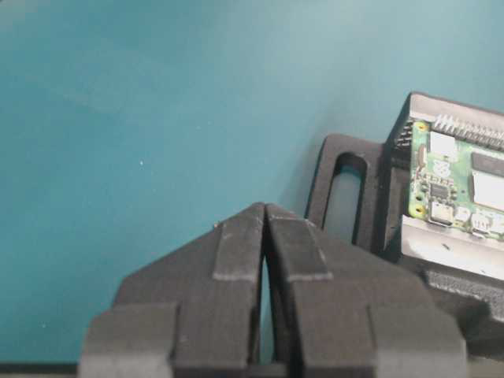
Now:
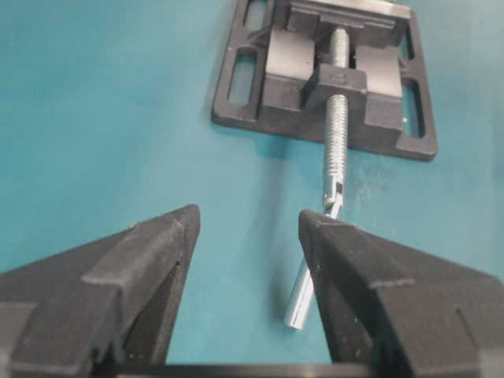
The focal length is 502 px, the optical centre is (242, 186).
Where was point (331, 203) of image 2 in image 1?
out of view
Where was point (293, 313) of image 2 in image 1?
out of view
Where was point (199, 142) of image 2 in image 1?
out of view
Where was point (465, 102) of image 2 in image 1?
out of view
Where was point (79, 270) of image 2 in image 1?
on the gripper
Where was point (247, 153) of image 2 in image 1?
out of view
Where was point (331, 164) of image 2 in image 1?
out of view
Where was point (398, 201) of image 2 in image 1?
out of view
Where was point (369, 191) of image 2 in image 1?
out of view
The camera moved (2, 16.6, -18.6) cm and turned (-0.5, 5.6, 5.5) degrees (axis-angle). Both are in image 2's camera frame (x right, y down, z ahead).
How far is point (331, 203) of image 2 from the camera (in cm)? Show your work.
Match in image 1: out of view, so can't triangulate
Estimated depth ≈ 26.9 cm
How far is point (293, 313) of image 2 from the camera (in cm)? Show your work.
Match in image 1: out of view, so can't triangulate
Estimated depth ≈ 25.7 cm
